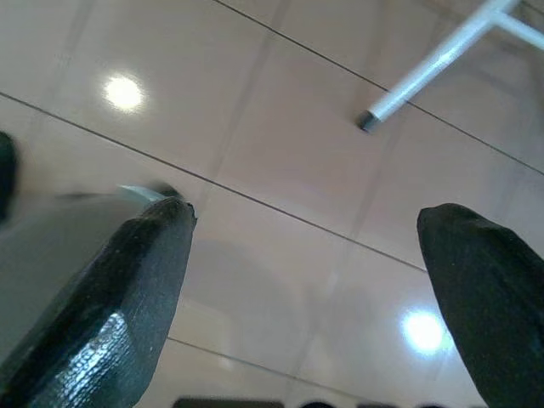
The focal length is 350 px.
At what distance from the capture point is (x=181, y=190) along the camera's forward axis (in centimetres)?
59.5

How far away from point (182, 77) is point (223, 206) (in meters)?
0.23

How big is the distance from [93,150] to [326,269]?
47.1 cm

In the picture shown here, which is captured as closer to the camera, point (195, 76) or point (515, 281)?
point (515, 281)

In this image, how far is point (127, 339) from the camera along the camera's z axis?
61 mm

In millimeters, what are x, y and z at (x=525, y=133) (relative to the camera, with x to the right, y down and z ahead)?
(587, -148, 780)

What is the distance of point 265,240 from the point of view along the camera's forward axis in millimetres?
640

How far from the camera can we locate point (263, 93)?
0.61 m

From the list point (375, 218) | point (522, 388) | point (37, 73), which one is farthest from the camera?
point (375, 218)

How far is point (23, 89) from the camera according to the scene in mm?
541

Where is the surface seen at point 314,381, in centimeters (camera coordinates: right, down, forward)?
(9.1, 37.2, 69.1)

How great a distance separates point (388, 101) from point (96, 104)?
0.49m

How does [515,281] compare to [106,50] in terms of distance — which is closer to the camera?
[515,281]

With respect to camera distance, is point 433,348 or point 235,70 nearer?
point 235,70

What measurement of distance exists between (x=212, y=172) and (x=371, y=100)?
32.8cm

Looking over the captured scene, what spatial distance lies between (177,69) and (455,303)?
59.6 cm

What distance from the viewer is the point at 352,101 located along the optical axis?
64.5cm

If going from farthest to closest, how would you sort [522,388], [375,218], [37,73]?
[375,218], [37,73], [522,388]

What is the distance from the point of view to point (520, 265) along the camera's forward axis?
2.52 inches

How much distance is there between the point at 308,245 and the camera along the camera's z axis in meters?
0.66

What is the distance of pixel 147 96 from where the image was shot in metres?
0.58

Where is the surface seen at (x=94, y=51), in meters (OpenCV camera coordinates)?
(-0.287, -0.239, 0.560)

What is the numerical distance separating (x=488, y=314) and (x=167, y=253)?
0.224 feet
